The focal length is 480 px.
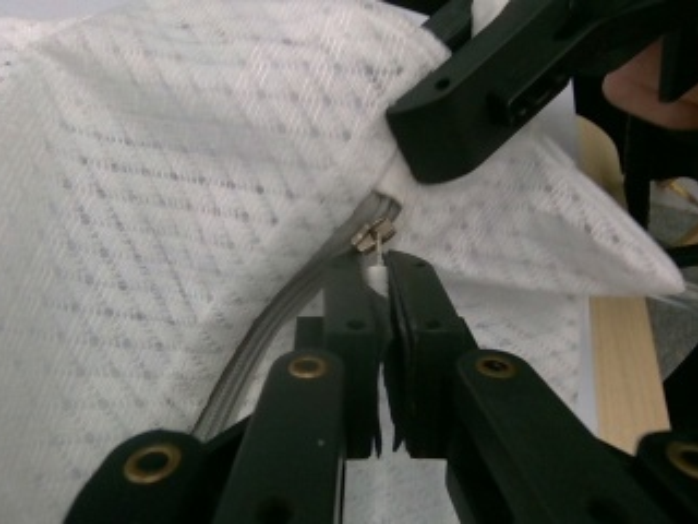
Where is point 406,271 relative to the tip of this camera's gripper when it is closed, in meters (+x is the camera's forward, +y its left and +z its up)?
(-0.024, -0.006, 0.006)

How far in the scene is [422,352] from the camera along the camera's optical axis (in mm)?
71

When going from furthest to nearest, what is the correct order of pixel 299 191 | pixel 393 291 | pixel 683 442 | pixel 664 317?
pixel 664 317 → pixel 299 191 → pixel 393 291 → pixel 683 442

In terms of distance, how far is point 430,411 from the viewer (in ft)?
0.236

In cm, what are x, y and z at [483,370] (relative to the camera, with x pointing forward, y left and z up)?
(6.6, -1.8, -1.5)

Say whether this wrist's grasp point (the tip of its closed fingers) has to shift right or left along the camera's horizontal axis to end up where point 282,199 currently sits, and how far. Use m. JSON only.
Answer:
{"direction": "left", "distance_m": 0.020}

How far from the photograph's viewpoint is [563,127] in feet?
0.778

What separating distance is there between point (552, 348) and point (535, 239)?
0.038 metres

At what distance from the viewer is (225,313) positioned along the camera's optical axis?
3.86 inches

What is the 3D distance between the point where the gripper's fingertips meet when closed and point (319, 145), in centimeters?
3.8

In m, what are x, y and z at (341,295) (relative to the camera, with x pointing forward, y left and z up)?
(0.084, 0.001, -0.006)

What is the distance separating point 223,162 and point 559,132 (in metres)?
0.191

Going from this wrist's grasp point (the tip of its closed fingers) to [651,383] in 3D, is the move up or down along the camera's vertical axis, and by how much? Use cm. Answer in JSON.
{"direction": "down", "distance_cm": 3.5}

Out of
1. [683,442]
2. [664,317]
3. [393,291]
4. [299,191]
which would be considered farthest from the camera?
[664,317]

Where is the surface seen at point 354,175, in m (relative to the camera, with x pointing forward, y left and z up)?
(0.114, -0.001, 0.021)

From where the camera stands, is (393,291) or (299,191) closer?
(393,291)

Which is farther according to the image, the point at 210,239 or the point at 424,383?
the point at 210,239

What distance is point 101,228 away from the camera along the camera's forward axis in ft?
0.332

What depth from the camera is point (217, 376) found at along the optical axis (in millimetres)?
99

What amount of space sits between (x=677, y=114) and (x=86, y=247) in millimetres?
174

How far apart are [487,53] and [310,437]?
7.6 centimetres

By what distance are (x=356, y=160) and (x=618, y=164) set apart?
0.199 meters

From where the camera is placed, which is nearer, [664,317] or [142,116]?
[142,116]

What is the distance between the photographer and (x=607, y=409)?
15.9 cm

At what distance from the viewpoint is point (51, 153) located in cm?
10.2

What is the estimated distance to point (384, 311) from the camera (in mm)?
87
